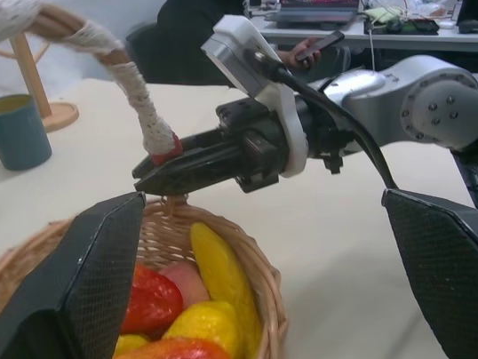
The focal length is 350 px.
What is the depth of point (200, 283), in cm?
27.9
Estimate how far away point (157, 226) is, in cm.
30.9
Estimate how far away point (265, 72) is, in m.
0.210
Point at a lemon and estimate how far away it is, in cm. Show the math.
Pixel: (210, 322)
Endpoints: (181, 315), (241, 336)
Span in the image = sqrt((241 - 181)^2 + (336 - 315)^2) = 64 px
Real span ≈ 4.3 cm
Depth = focal length * real span / span in the image = 350 * 4.3 / 64 = 23.5 cm
